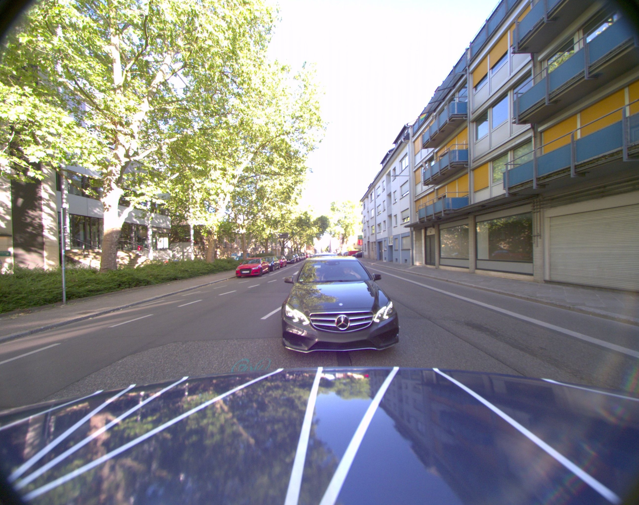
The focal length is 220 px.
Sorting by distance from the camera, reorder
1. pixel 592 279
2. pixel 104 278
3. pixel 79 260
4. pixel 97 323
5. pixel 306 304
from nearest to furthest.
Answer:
pixel 306 304 < pixel 97 323 < pixel 592 279 < pixel 104 278 < pixel 79 260

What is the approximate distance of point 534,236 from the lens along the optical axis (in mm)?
9058

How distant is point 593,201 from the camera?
713 centimetres

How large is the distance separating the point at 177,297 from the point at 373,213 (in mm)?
34013

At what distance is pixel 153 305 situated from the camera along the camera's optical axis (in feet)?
27.9

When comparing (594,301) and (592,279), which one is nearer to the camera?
(594,301)

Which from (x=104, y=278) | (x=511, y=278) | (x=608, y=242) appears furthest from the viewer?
(x=511, y=278)

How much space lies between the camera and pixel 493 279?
37.3 feet

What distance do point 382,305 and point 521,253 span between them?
1919 cm

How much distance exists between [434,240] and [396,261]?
9.47 m

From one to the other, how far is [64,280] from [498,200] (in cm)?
1792

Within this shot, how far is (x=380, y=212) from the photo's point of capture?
34.4m

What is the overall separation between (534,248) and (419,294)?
520 cm

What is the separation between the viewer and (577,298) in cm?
686

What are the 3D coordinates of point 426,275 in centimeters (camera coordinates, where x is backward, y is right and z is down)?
(-1473, 697, 131)

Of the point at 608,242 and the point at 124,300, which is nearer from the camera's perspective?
the point at 608,242

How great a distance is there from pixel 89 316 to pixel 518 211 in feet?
54.7

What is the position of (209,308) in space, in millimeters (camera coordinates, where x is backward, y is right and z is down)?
(-7320, -3620, 1753)

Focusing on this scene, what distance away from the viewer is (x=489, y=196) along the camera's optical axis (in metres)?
11.7

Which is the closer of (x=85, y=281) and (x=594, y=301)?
(x=594, y=301)

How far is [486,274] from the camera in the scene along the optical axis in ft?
39.6

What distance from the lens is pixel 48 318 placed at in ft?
21.2

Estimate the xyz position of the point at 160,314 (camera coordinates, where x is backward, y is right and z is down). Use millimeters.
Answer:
(-6883, -4919, 1823)
